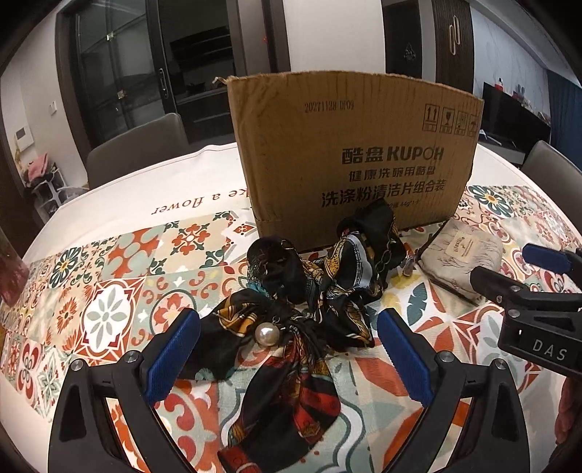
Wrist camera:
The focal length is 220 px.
With the pearl bead at [267, 334] set to zero depth, the table at [130, 194] sits at 0.23 meters.
When the surface at [423, 355] and the surface at [363, 153] are compared by distance to the camera, the closer is the surface at [423, 355].
Along the camera's viewing axis, the black patterned silk scarf at [291, 328] is 0.14 meters out.
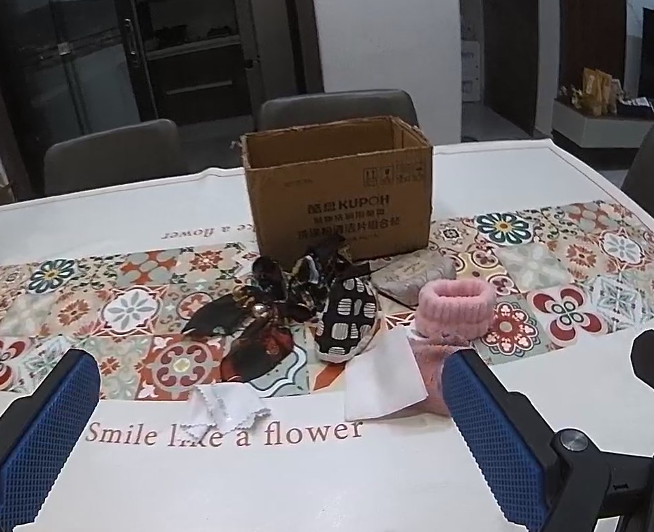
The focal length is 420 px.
When the open cardboard box at [337, 186] and the surface at [40, 236] are compared by distance to the camera, the closer is the open cardboard box at [337, 186].
Along the camera's viewing axis, the surface at [498, 408] is 0.09 meters out.
